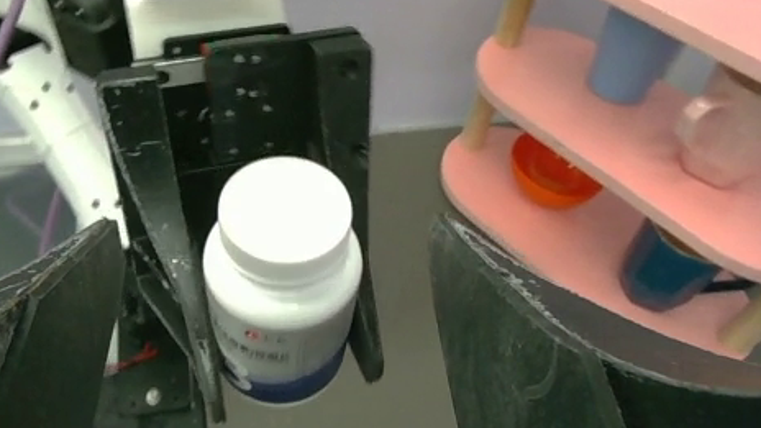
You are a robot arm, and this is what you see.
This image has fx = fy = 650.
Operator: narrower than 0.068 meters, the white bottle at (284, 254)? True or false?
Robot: true
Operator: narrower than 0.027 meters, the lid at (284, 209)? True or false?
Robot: false
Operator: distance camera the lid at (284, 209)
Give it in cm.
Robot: 18.5 centimeters
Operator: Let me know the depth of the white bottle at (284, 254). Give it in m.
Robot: 0.174 meters
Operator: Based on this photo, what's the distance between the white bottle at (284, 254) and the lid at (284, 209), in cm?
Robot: 1.6 centimeters
